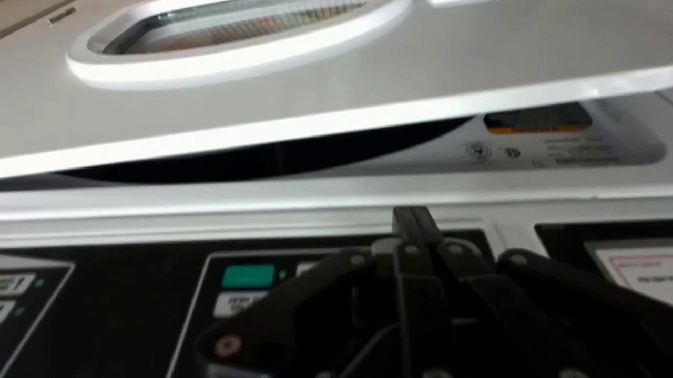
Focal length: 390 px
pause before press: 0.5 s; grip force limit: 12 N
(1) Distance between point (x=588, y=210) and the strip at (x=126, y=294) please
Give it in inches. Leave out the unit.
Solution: 9.5
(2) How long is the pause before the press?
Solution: The pause before the press is 0.5 s.
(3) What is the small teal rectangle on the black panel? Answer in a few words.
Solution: A button
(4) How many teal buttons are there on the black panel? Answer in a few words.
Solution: Just one
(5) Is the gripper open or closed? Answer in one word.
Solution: Closed
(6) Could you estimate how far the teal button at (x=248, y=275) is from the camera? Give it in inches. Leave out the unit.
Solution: 7.3
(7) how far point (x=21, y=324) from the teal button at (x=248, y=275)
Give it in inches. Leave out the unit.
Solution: 3.9
